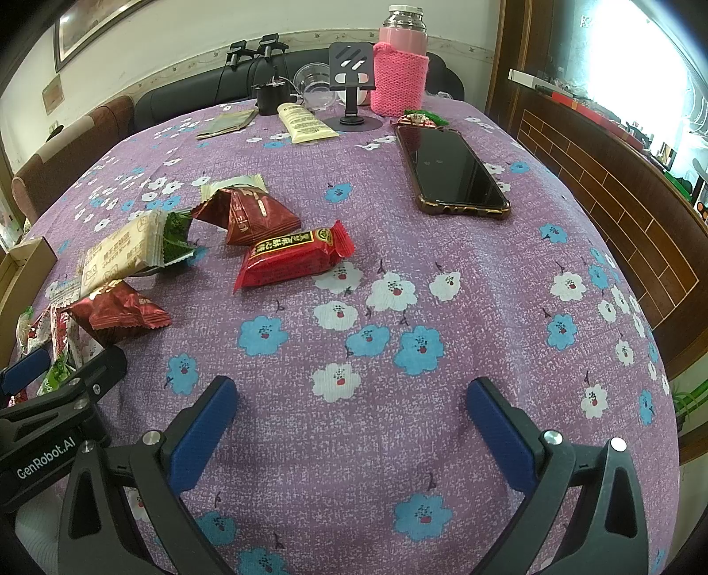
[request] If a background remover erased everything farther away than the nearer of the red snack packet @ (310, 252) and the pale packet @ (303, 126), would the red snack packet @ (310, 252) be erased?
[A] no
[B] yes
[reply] [A]
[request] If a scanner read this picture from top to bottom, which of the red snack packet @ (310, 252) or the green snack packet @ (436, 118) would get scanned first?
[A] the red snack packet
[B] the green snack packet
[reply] [B]
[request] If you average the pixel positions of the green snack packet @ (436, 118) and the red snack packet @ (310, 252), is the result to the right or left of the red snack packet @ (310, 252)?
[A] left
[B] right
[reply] [B]
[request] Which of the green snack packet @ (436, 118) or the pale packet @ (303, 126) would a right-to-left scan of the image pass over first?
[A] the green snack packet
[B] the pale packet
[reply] [A]
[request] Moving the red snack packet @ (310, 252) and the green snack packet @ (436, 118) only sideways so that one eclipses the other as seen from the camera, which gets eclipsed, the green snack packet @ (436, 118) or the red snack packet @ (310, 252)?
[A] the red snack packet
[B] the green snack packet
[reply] [B]
